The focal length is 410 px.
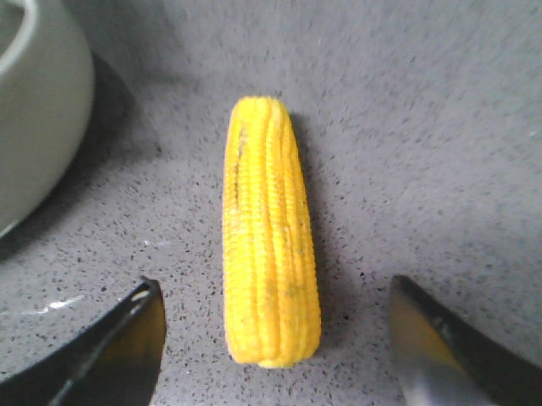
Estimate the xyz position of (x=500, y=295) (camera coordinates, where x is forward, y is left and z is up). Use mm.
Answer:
(234, -126, -57)

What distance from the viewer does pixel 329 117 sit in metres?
0.29

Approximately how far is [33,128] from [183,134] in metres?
0.09

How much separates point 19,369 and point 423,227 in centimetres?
25.4

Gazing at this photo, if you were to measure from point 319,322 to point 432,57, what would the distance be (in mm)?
208

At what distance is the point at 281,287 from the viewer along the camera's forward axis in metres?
0.20

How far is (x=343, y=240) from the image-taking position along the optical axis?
0.836ft

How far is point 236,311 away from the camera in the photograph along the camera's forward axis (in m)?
0.20

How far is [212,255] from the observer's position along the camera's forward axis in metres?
0.26

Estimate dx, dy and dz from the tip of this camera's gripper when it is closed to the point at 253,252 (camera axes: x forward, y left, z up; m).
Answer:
(0.090, 0.011, 0.002)

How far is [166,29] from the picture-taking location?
340 millimetres

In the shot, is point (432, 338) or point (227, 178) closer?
point (432, 338)

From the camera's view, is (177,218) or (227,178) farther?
(177,218)

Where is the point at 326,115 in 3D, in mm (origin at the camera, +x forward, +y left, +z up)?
(291, -37, 55)

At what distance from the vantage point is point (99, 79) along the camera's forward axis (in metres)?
0.33

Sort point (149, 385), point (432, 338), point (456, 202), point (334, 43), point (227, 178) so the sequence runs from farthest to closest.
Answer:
point (334, 43), point (456, 202), point (227, 178), point (149, 385), point (432, 338)

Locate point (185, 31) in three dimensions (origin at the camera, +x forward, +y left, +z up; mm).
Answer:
(337, 71, 131)

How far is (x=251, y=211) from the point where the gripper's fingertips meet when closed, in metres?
0.10

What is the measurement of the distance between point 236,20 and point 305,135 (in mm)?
122

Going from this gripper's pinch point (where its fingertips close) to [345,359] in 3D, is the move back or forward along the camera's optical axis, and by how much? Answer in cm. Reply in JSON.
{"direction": "forward", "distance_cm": 11.2}

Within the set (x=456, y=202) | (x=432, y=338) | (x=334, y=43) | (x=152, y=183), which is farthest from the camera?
(x=334, y=43)

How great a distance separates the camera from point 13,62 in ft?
0.59

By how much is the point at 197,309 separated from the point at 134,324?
15.8cm

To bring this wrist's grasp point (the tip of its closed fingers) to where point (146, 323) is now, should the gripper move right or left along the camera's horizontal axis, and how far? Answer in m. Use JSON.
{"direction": "left", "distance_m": 0.032}

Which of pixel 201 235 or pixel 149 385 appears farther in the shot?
pixel 201 235

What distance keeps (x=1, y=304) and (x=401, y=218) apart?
0.26 metres

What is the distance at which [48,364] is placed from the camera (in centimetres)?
7.7
